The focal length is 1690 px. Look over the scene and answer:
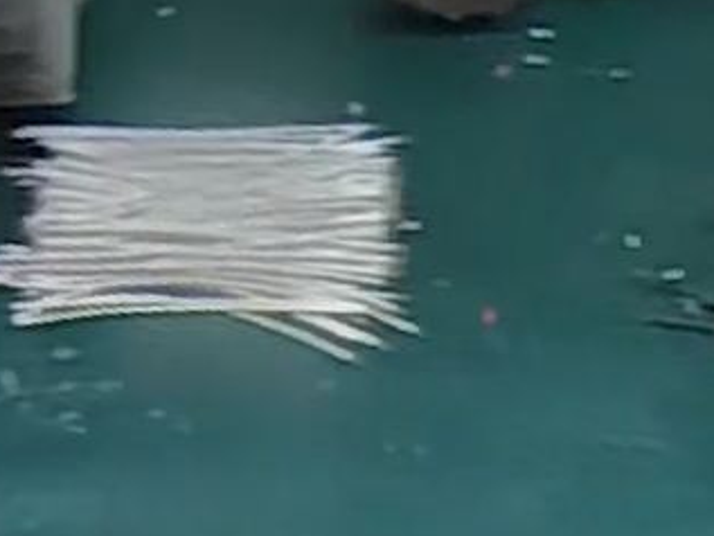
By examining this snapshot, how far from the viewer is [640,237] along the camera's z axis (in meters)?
0.421

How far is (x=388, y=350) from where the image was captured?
15.45 inches

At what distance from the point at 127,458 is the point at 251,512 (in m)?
0.031

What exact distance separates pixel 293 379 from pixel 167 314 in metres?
0.034

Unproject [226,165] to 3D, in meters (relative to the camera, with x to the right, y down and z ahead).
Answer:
(-0.032, -0.025, 0.415)

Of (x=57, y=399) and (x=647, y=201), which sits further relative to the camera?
(x=647, y=201)

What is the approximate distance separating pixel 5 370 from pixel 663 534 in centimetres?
15.1

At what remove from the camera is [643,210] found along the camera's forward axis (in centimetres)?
42.6

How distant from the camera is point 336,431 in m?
0.380

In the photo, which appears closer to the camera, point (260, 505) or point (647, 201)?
point (260, 505)

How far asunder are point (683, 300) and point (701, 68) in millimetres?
78

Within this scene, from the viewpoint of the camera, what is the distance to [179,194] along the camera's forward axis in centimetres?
40.9

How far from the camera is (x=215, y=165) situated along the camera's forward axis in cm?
41.5

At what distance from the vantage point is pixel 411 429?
0.381 metres

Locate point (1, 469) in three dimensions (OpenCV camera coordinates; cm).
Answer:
(-7.8, 4.4, 36.8)

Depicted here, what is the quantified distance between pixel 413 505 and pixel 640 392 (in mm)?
63

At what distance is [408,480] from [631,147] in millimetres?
118

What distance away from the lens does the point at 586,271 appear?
1.356 ft

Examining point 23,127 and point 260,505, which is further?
point 23,127

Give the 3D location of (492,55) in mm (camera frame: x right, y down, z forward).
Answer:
(36, -57, 455)

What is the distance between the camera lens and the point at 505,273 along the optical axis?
0.410 metres
